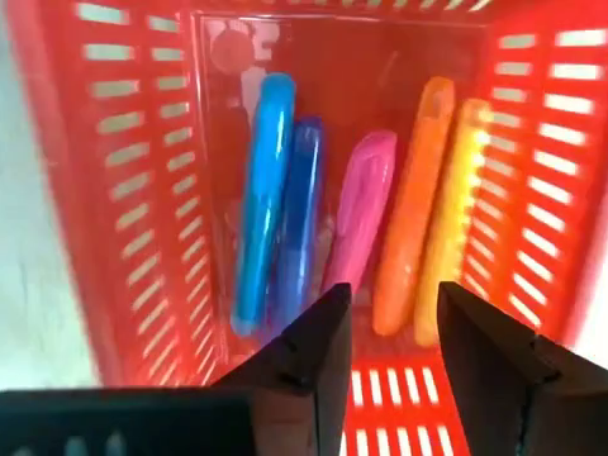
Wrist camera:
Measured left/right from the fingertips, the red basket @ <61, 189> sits 6.7 cm left.
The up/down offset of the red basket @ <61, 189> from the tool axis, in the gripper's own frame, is 3.5 cm up.
